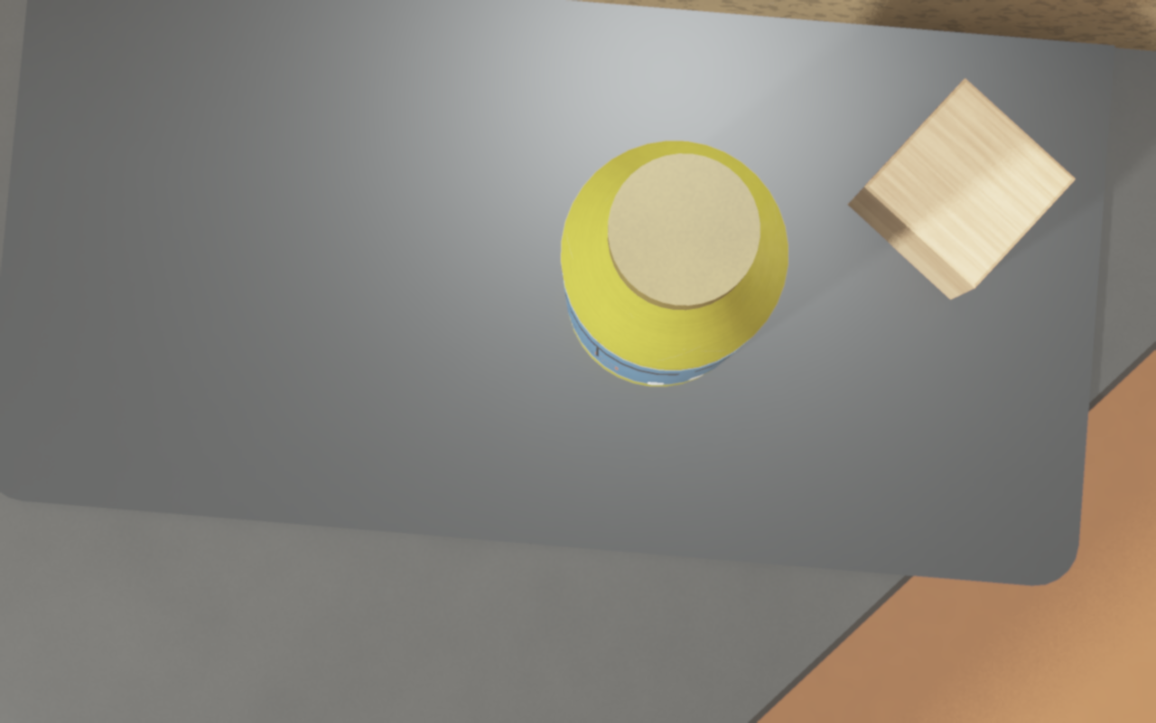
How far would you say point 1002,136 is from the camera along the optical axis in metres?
0.54

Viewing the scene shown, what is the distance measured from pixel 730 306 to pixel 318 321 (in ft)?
0.54

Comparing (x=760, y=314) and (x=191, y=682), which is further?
(x=191, y=682)

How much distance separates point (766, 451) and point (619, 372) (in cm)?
5.3

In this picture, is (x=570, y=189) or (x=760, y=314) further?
(x=570, y=189)

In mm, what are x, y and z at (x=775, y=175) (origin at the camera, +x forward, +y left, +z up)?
(575, -53, 50)

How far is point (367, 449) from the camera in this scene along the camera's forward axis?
0.57 m

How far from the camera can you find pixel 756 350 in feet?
1.88

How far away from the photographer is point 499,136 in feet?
1.89

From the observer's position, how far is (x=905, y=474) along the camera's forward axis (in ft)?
1.87

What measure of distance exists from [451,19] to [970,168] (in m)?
0.15

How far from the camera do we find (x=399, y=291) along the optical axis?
0.57m

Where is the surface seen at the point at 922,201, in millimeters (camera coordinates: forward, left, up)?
(536, -87, 40)

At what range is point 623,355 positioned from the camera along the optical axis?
46.6 centimetres

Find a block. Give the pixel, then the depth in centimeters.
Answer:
(961,191), 53.6 centimeters

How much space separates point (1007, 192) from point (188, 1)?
225mm

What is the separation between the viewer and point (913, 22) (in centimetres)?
56.8

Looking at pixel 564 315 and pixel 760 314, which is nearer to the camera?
pixel 760 314
